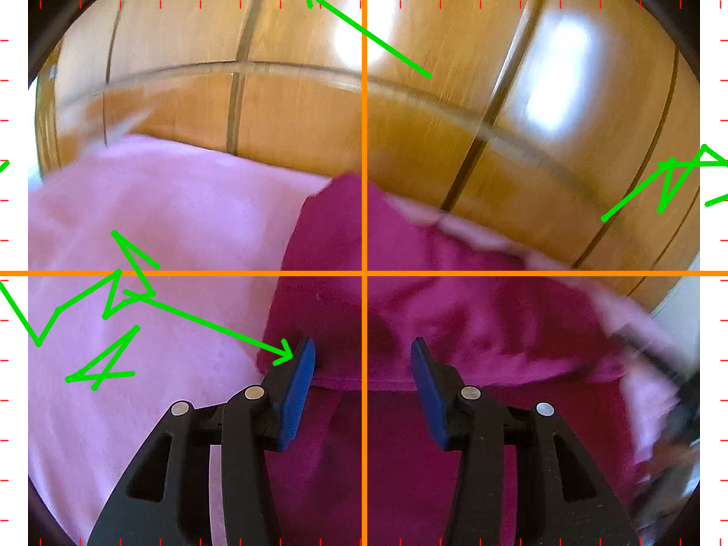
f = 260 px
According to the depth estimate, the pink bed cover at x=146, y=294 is 123mm from the camera.
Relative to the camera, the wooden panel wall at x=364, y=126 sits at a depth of 327mm.
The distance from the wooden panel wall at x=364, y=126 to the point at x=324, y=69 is 107mm.
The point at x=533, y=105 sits 267mm from the camera.
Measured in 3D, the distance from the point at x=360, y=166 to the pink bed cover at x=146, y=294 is 333mm.
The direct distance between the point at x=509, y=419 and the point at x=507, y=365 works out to 112mm.
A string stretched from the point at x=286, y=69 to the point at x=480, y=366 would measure 414mm.
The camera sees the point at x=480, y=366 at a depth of 158mm.
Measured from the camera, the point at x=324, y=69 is 266mm away.
